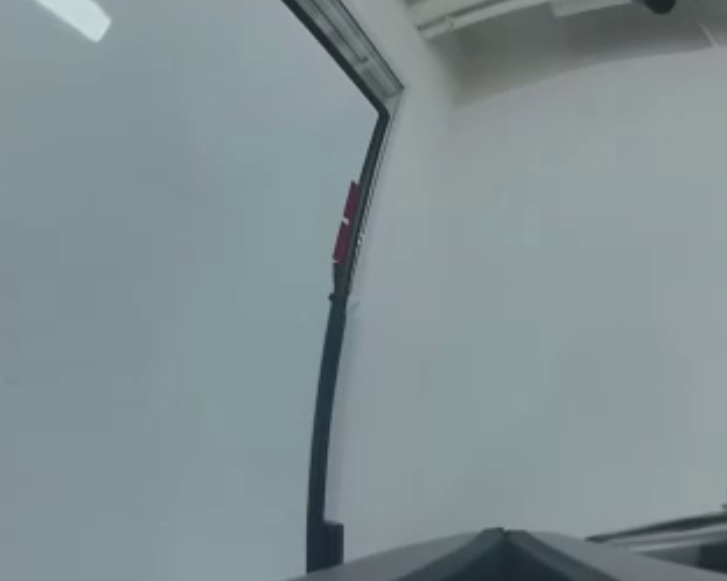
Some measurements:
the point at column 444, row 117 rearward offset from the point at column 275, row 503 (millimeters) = 1151
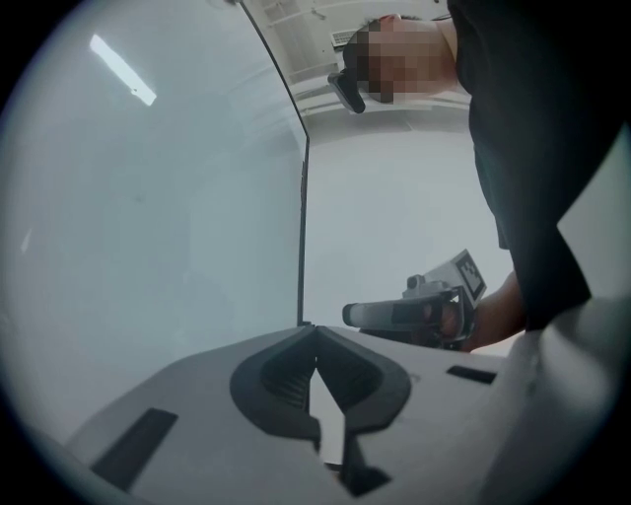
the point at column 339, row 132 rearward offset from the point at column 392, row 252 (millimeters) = 553
